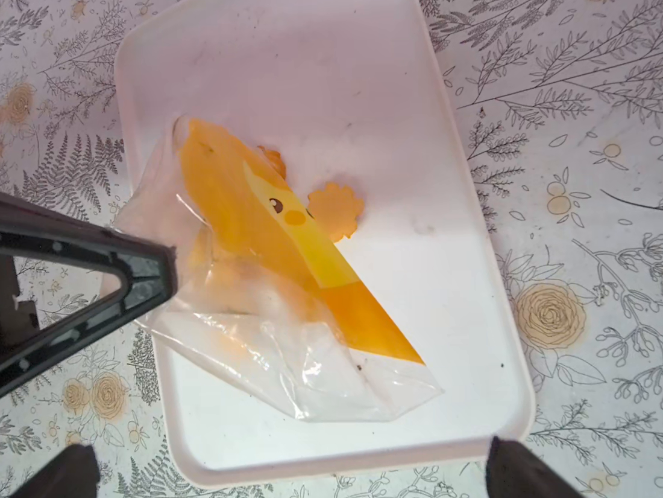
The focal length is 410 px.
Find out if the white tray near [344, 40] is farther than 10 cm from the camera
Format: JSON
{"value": true}

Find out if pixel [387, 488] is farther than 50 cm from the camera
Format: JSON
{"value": false}

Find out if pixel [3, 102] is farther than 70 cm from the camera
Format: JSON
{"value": false}

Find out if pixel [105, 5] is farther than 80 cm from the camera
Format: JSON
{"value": false}

